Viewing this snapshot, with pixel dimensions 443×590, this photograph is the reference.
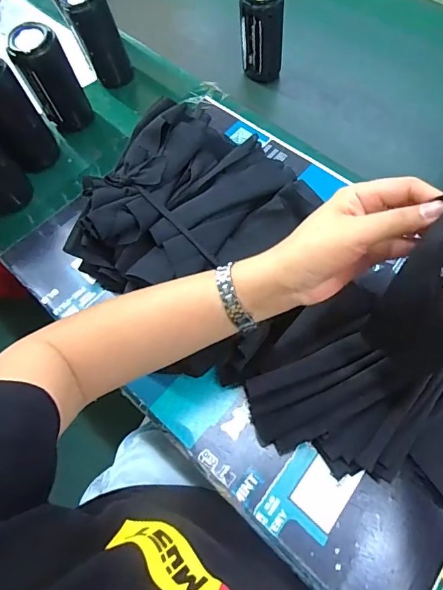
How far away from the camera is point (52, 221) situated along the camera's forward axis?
54.5cm

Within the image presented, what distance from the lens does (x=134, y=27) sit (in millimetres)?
719

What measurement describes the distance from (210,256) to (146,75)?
1.276 ft

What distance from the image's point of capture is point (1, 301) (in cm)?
113.8

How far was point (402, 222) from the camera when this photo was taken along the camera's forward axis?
270 mm

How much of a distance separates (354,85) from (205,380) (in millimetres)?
520

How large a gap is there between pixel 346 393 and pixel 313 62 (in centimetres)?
54.0

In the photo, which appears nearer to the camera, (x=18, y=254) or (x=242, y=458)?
(x=242, y=458)

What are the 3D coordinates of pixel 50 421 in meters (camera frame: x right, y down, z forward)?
(-0.111, 0.079, 0.295)

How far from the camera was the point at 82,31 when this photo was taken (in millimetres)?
536

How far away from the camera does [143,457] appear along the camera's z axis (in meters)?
0.550

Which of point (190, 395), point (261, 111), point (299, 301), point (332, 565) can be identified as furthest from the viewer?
point (261, 111)

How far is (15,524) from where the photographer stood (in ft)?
0.691

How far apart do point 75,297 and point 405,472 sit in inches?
15.18

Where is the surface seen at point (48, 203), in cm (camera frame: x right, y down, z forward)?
(-23.9, -13.0, 57.6)

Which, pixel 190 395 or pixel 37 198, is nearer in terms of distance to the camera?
pixel 190 395

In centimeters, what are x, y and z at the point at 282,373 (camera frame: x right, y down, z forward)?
(5.9, 7.1, 40.9)

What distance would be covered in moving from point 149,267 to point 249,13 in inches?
15.16

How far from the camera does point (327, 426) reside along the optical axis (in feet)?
1.318

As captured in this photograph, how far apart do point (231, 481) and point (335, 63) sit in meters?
0.628

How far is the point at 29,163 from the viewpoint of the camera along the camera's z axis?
0.545m

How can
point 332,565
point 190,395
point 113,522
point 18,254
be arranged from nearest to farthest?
point 113,522
point 332,565
point 190,395
point 18,254

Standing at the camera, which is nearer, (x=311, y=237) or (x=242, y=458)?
(x=311, y=237)
